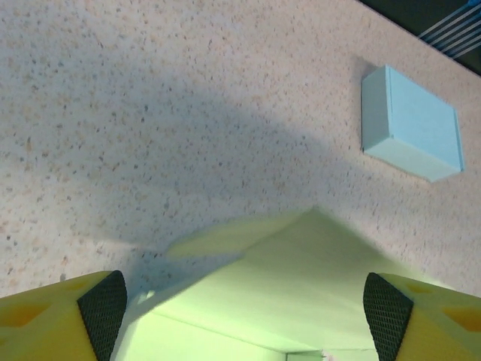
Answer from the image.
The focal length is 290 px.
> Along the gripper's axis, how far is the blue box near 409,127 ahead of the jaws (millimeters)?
Approx. 283 mm.
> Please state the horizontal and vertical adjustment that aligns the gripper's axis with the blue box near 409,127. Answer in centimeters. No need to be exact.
20 cm right; 3 cm down.
